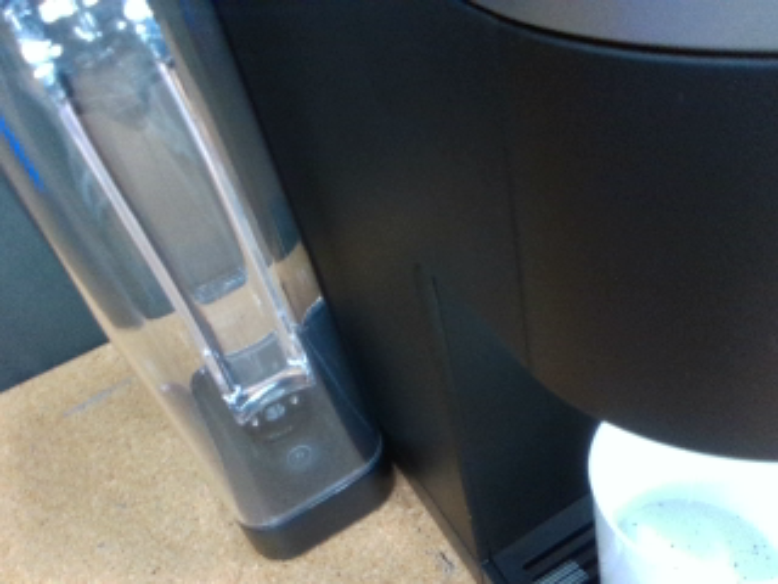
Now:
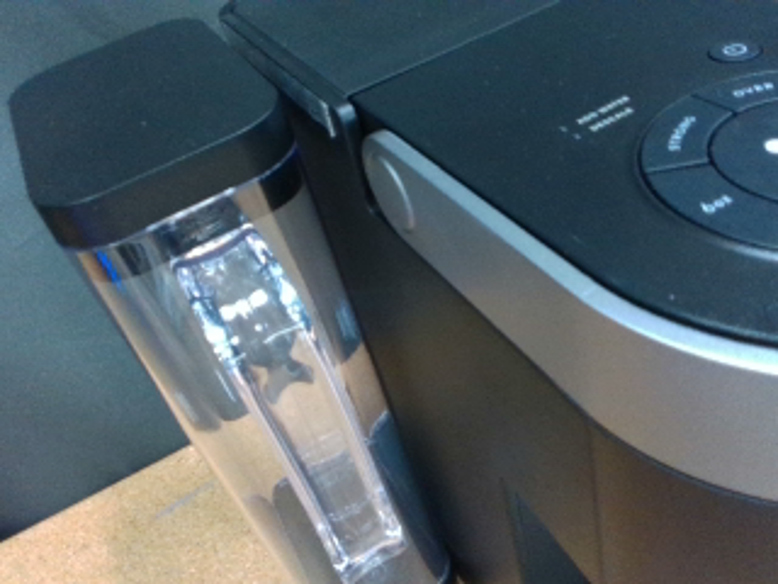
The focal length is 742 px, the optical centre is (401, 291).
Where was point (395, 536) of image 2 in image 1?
[298, 366]
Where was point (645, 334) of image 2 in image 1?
out of view
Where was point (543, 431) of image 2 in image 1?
[451, 132]
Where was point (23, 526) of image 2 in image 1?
out of view
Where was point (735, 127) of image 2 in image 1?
out of view
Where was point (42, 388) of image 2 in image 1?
out of view
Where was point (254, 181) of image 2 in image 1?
out of view
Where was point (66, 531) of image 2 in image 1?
out of view
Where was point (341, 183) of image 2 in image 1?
out of view
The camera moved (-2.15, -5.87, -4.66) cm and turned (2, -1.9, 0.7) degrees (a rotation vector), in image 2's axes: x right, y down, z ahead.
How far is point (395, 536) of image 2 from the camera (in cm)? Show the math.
In image 1: (298, 366)
Lens distortion: small
Corrected for the turn = (298, 366) rotated by (-2, 1.9, -0.7) degrees = (324, 393)
Disparity in y = 393 - 536 = -143 px
Pixels from centre = 393 - 291 = 102 px
Depth = (focal length * move down - pixels from centre * move ahead) / disparity = (742 * (-5.87) - 102 * (-4.66)) / (-143) = (-4355.54 - (-475.32)) / (-143) = -3880.22 / (-143) = 27.1 cm
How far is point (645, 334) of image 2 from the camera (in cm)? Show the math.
In image 1: out of view, so can't triangulate
Depth: about 12.4 cm
